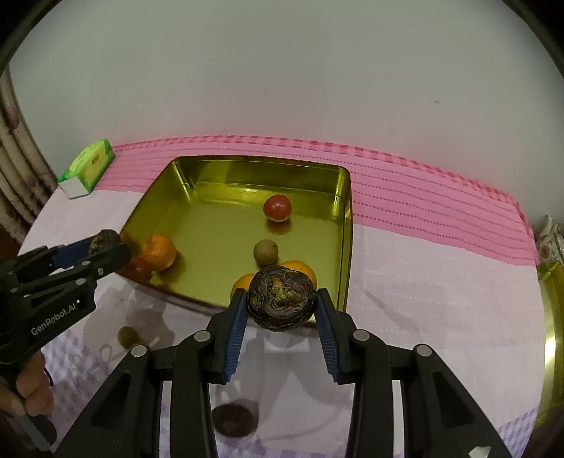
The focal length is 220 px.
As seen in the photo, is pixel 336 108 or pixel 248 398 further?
pixel 336 108

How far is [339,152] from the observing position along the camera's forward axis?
1.045ft

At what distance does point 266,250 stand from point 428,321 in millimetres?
183

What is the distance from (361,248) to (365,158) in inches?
6.49

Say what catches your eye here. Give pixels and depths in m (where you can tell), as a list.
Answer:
- red tomato (277,208): 0.232 m
- gold lid (553,334)
- tin (347,211)
- dark fruit (234,419): 0.121 m
- brown longan (265,252): 0.205 m

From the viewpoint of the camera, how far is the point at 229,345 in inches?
2.95

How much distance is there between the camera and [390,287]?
19.9cm

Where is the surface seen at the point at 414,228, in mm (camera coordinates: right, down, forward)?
(169, -14, 238)

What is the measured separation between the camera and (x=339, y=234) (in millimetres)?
238

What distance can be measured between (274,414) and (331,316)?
12.7 centimetres

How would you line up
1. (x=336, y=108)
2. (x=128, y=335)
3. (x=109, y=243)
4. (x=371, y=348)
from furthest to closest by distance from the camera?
1. (x=336, y=108)
2. (x=128, y=335)
3. (x=109, y=243)
4. (x=371, y=348)

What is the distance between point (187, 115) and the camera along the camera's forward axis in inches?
13.35

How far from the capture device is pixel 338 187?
252 millimetres

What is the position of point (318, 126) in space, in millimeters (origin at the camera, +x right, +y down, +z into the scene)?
(61, -183, 314)

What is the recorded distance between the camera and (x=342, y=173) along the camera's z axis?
232mm

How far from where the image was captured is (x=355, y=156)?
311 millimetres

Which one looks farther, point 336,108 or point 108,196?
point 108,196

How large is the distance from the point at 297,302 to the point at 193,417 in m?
0.074
